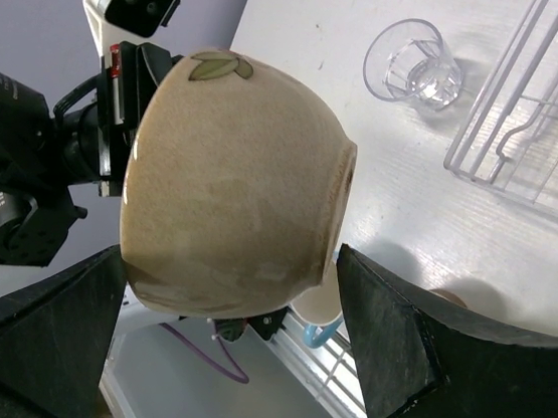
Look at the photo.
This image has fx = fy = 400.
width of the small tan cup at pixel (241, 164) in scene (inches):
2.9
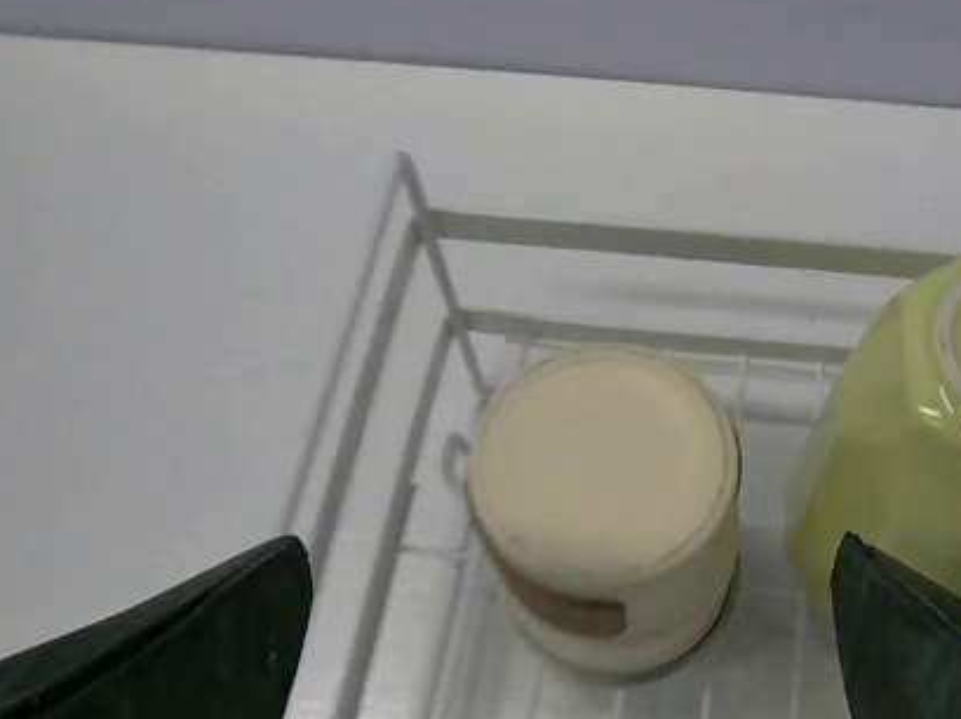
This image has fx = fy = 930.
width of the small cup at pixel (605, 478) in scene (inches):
2.4
